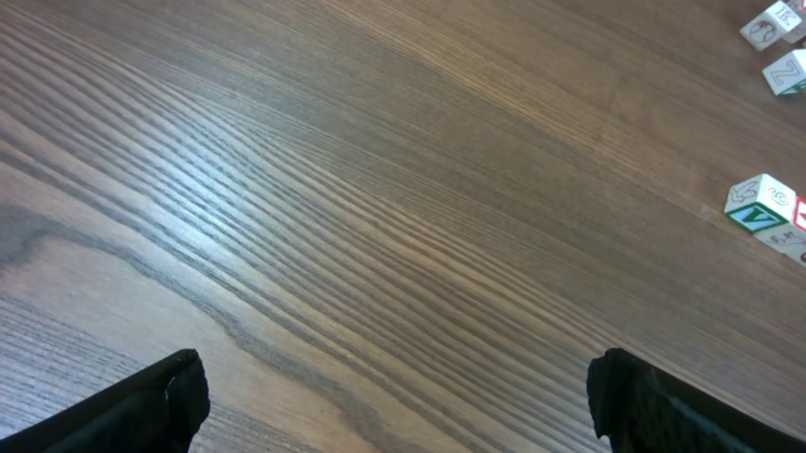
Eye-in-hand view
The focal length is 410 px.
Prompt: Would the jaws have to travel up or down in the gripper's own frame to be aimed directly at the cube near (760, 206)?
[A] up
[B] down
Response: B

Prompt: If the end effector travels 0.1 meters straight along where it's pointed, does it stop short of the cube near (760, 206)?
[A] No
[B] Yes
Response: B

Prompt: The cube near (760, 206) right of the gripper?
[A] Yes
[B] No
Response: A

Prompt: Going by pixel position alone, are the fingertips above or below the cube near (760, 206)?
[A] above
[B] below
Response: B

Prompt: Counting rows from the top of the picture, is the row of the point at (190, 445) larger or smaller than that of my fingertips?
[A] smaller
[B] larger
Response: B

